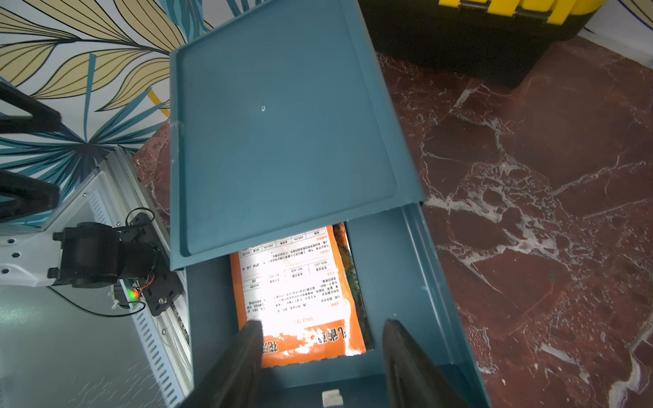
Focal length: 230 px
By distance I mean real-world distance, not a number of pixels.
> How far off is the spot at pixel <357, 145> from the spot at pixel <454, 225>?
9.7 inches.
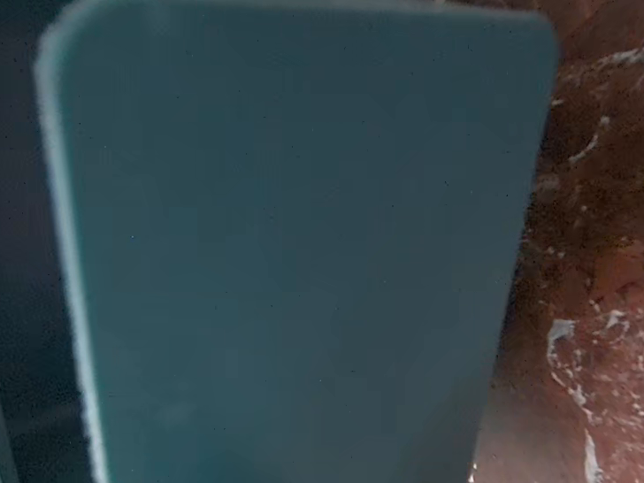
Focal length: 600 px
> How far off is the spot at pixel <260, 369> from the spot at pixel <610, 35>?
5.2 inches.
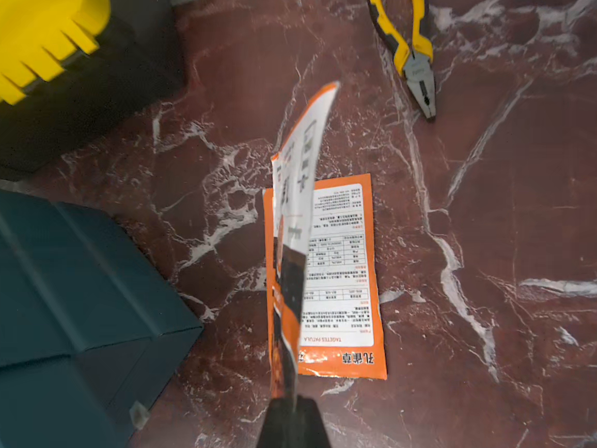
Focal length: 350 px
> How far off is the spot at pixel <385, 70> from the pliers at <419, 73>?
1.6 inches.
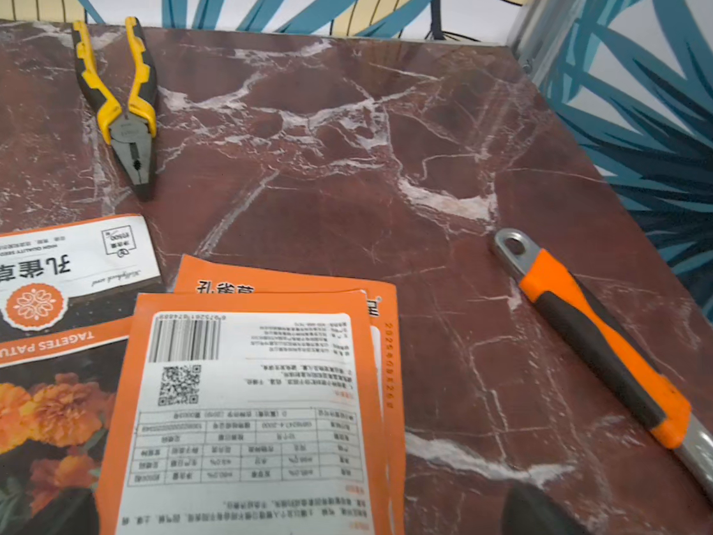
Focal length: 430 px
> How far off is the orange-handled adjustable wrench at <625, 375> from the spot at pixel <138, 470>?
8.7 inches.
